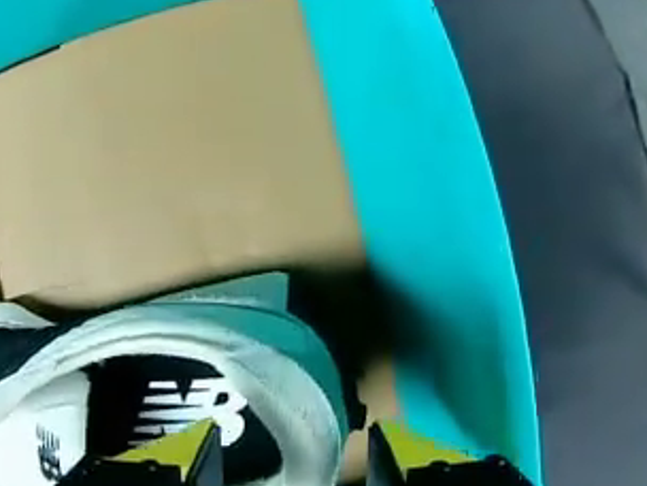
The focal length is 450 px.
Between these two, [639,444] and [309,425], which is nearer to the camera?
[309,425]

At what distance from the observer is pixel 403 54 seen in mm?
109

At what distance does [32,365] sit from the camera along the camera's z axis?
123 mm

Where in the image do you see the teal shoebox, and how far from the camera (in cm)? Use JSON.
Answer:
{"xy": [390, 160], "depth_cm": 14.9}

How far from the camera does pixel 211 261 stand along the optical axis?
21.8 centimetres

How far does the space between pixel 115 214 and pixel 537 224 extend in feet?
0.761

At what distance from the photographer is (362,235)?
0.224 m

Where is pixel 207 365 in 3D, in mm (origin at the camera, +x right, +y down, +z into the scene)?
(-45, 48, 165)

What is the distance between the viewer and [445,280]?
0.126 metres

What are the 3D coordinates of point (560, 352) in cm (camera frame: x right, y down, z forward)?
(14.2, 6.3, 23.4)

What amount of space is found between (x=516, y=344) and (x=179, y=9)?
23.9 centimetres

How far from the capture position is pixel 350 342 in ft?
0.725

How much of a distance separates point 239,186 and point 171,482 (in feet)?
0.539

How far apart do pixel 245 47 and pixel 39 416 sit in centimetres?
20.4

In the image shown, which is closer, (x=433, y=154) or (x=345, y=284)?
(x=433, y=154)

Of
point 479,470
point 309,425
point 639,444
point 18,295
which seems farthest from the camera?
point 639,444

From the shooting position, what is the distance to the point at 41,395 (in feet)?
0.435

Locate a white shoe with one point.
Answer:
[96, 414]

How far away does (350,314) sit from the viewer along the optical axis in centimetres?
22.2
